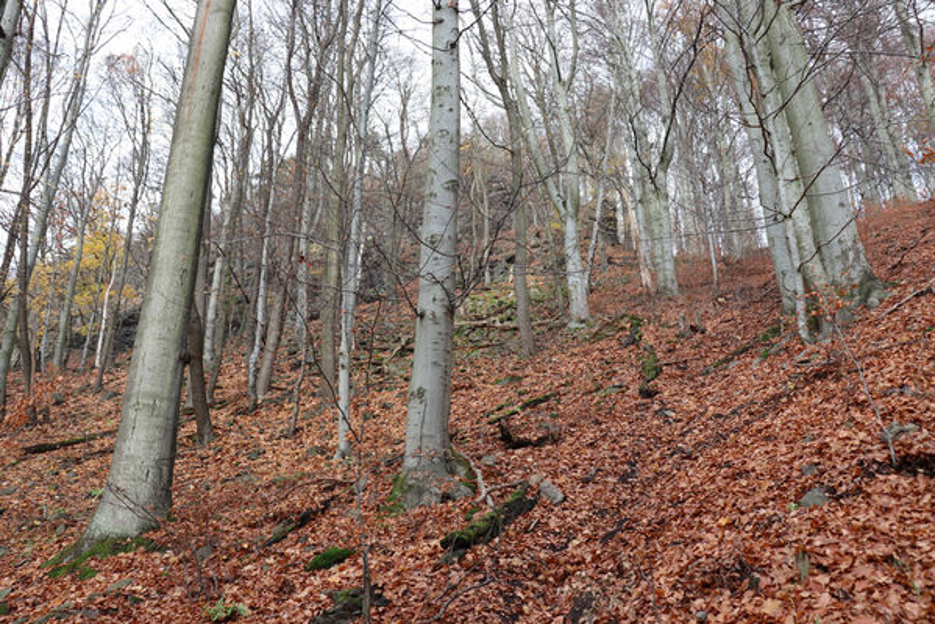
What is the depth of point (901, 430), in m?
2.97
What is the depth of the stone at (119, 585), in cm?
351.0
